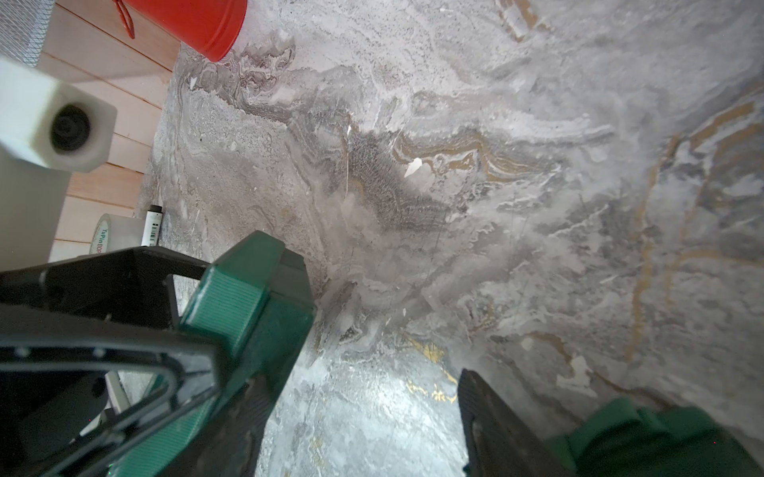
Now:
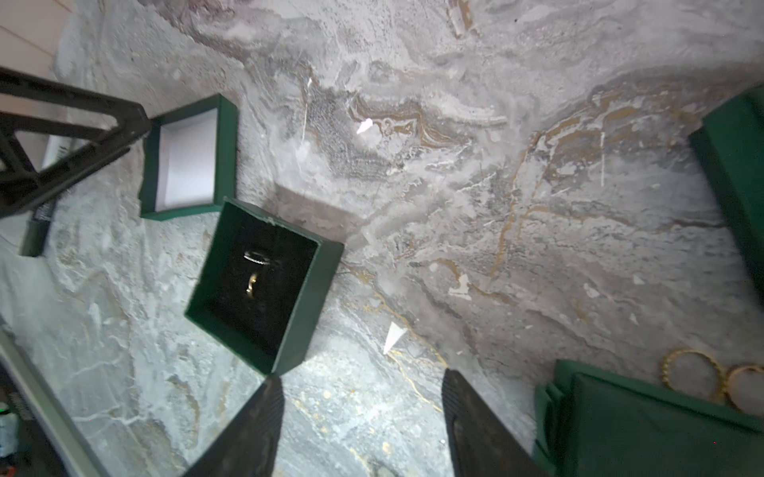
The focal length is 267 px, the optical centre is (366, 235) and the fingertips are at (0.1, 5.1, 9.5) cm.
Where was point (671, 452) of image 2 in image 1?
out of view
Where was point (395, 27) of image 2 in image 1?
[437, 50]
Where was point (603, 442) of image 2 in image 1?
out of view
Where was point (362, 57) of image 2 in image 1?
[402, 91]
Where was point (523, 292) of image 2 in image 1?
[694, 392]
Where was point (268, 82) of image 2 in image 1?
[309, 137]
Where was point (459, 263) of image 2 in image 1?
[568, 340]
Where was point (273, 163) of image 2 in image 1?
[319, 221]
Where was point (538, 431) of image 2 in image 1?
out of view
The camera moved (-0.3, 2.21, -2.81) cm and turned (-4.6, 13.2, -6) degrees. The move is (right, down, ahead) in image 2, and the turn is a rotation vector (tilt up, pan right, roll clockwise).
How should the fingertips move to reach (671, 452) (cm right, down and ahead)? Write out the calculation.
Match in image 1: out of view, so can't triangulate
Estimated depth ≈ 9.1 cm
Right of the camera ≈ 10.4 cm
Down from the camera ≈ 6.9 cm
Offset = (right, down, depth) - fingertips = (10.4, 6.9, 9.1) - (0.1, 5.1, 9.5) = (10.3, 1.8, -0.4) cm
Between the fingers? no
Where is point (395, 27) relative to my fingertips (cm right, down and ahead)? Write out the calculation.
Match in image 1: (437, 50)
Lens distortion: small
With the camera's turn undone = (437, 50) rotated by (4.6, -13.2, 6) degrees = (396, 31)
Disparity in y = 31 - 27 = 4 px, too small to triangulate
Estimated depth ≈ 19.0 cm
Right of the camera ≈ 2.1 cm
Down from the camera ≈ -13.8 cm
Offset = (right, down, depth) - fingertips = (2.1, -13.8, 19.0) - (0.1, 5.1, 9.5) = (2.0, -18.9, 9.5) cm
Between the fingers? no
